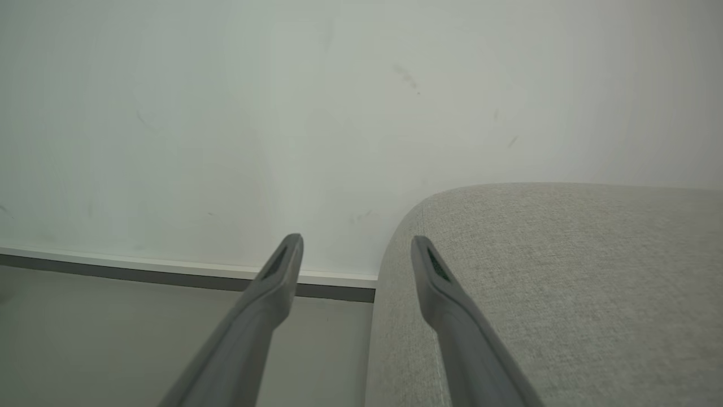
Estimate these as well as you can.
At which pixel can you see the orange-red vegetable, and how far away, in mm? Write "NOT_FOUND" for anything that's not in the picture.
NOT_FOUND
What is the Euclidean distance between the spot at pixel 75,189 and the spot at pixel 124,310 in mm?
262 mm.
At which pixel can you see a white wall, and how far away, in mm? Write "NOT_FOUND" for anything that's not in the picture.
282,113, 413 mm
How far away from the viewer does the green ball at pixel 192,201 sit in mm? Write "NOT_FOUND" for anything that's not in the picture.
NOT_FOUND
